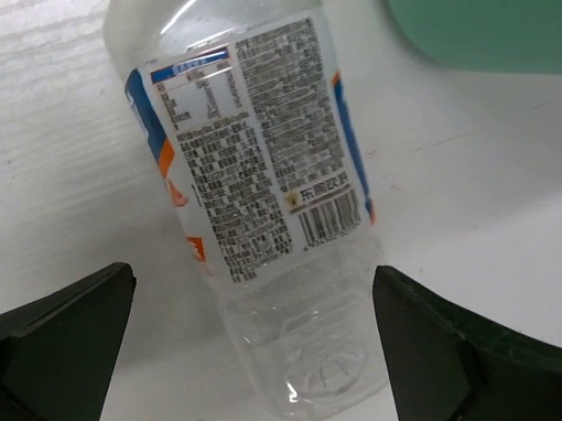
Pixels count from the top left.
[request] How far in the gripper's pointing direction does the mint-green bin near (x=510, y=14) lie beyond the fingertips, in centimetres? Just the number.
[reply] 3.7
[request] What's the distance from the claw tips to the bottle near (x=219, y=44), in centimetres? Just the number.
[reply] 7.4
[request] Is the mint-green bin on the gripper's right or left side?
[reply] right
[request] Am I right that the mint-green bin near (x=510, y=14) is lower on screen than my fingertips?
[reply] no
